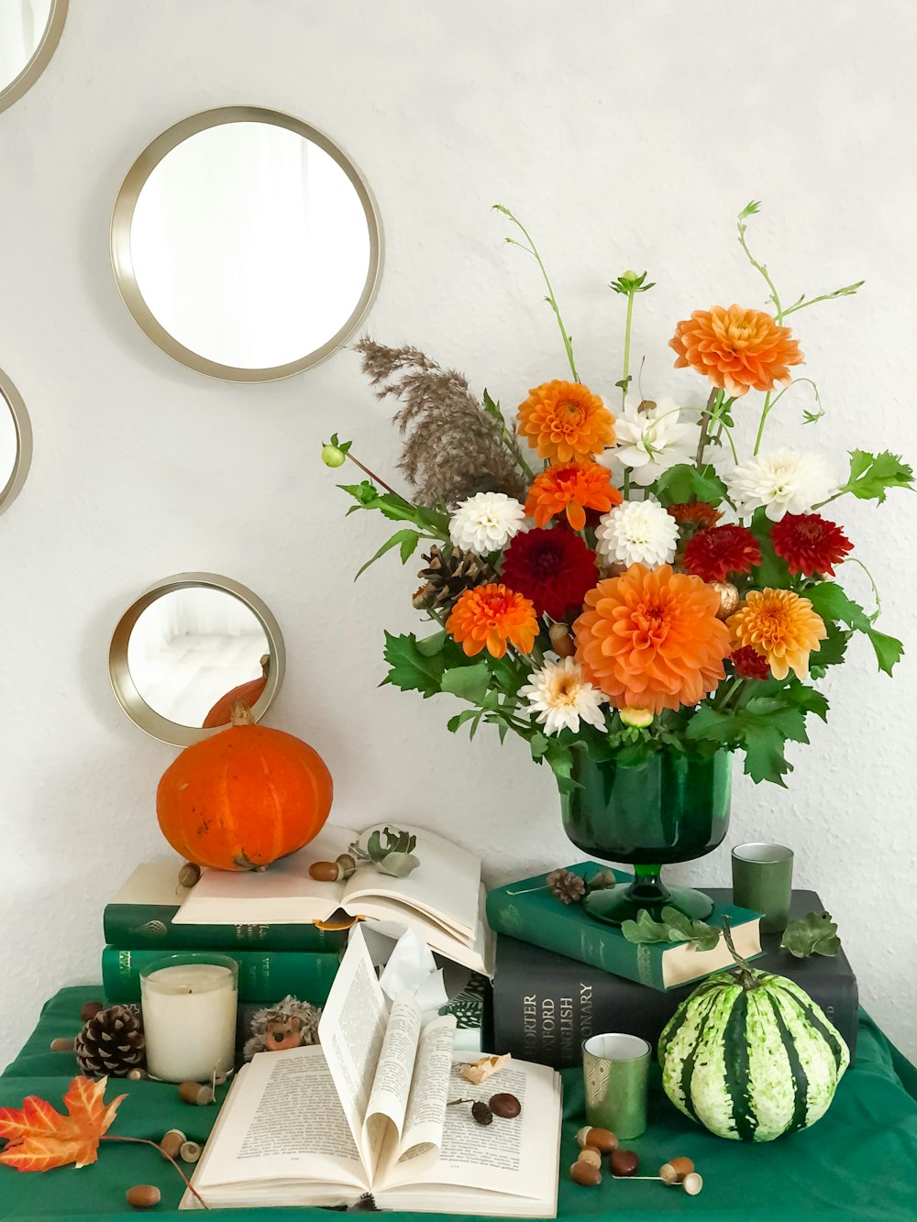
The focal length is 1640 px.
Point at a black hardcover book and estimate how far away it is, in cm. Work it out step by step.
Position in the image: (635, 1008)
Edges: (491, 1016), (851, 972)
Span in the image = √((851 - 491)² + (1016 - 972)²) = 363 px
Actual span ≈ 29.0 cm
Depth = focal length · actual span / span in the image = 1640 · 29.0 / 363 = 131.0 cm
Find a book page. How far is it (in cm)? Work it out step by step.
Position in the image: (355, 1037)
Edges: (355, 929), (367, 1166)
Span in the image = √((367 - 355)² + (1166 - 929)²) = 237 px
Actual span ≈ 17.6 cm
Depth = focal length · actual span / span in the image = 1640 · 17.6 / 237 = 121.8 cm
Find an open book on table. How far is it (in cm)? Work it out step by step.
Position in the image: (383, 1117)
Edges: (222, 1110), (559, 1128)
Span in the image = √((559 - 222)² + (1128 - 1110)²) = 337 px
Actual span ≈ 24.4 cm
Depth = focal length · actual span / span in the image = 1640 · 24.4 / 337 = 118.7 cm
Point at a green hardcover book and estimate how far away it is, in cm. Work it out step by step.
Position in the image: (607, 940)
Edges: (487, 908), (754, 957)
Span in the image = √((754 - 487)² + (957 - 908)²) = 271 px
Actual span ≈ 21.9 cm
Depth = focal length · actual span / span in the image = 1640 · 21.9 / 271 = 132.5 cm
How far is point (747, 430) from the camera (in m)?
1.442
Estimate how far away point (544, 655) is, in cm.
128.8
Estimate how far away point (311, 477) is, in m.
1.484
